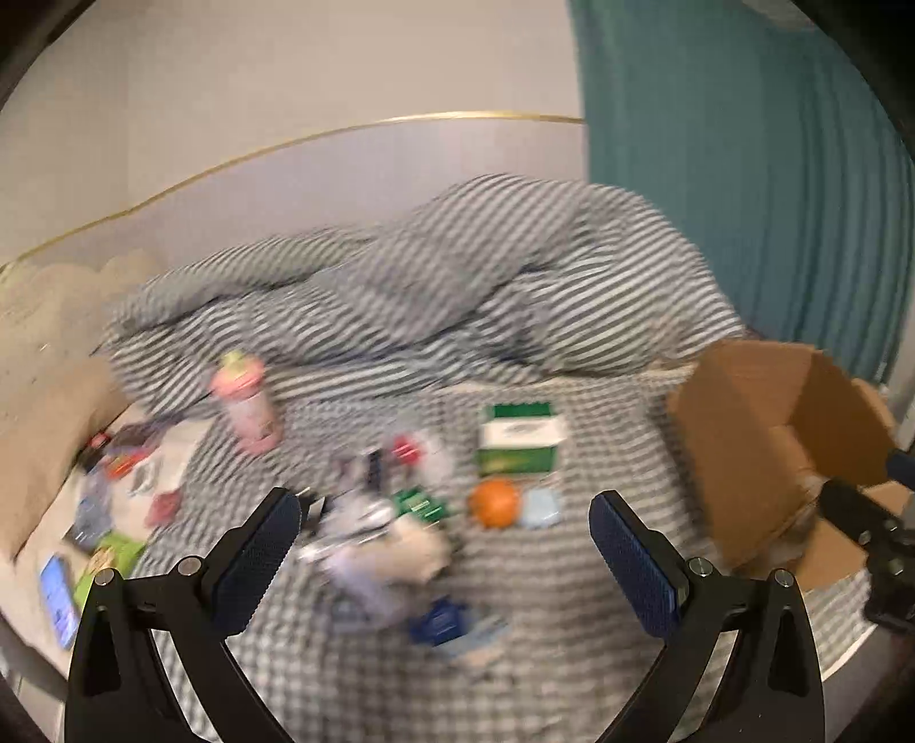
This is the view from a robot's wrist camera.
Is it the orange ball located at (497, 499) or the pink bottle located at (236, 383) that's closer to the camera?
the orange ball
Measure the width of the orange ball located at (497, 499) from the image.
5.4 centimetres
